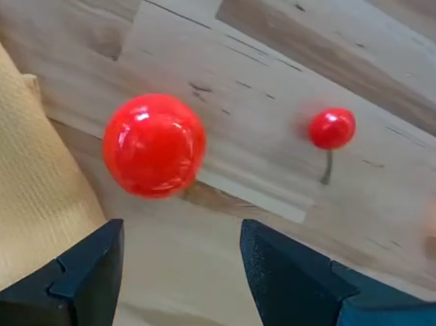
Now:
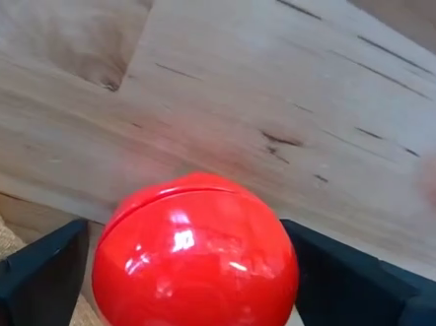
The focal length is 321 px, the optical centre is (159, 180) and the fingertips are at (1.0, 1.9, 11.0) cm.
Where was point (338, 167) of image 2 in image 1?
[233, 105]
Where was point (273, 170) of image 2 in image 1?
[199, 106]
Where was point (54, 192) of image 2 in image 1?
[83, 119]
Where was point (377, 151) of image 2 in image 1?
[251, 95]
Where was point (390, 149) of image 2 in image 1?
[258, 94]
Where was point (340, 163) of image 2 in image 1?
[234, 102]
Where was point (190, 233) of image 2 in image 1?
[149, 115]
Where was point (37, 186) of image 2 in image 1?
[74, 116]
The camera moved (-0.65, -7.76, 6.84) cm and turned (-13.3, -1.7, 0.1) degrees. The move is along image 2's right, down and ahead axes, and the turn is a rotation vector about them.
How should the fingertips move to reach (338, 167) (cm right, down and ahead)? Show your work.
Match in image 1: (233, 105)
Lens distortion: small
With the camera's turn undone = (233, 105) rotated by (13.3, 1.7, -0.1) degrees = (250, 19)
Shift in y = 19 − 167 = -148 px
Pixels from centre = 19 − 180 = -161 px
Depth = (focal length × move down − pixels from centre × move ahead) / shift = (321 × (-7.76) − (-161) × 6.84) / (-148) = (-2490.96 − (-1101.24)) / (-148) = -1389.72 / (-148) = 9.4 cm
Right of the camera = (x − centre x) × depth / focal length = (338 − 159) × 9.4 / 321 = 5.2 cm
Down from the camera = (y − centre y) × depth / focal length = (167 − 180) × 9.4 / 321 = -0.4 cm
From the fingertips = (right, down, depth) − fingertips = (5.2, -0.4, 9.4) − (1.0, 1.9, 11.0) = (4.2, -2.3, -1.6) cm
Would the fingertips close on that exact spot? no
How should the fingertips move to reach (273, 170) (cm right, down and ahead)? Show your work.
Match in image 1: (199, 106)
Lens distortion: small
With the camera's turn undone = (199, 106) rotated by (13.3, 1.7, -0.1) degrees = (212, 21)
Shift in y = 21 − 170 = -149 px
Pixels from centre = 21 − 180 = -159 px
Depth = (focal length × move down − pixels from centre × move ahead) / shift = (321 × (-7.76) − (-159) × 6.84) / (-149) = (-2490.96 − (-1087.56)) / (-149) = -1403.4 / (-149) = 9.4 cm
Right of the camera = (x − centre x) × depth / focal length = (273 − 159) × 9.4 / 321 = 3.3 cm
Down from the camera = (y − centre y) × depth / focal length = (170 − 180) × 9.4 / 321 = -0.3 cm
From the fingertips = (right, down, depth) − fingertips = (3.3, -0.3, 9.4) − (1.0, 1.9, 11.0) = (2.3, -2.2, -1.6) cm
Would the fingertips close on that exact spot? no
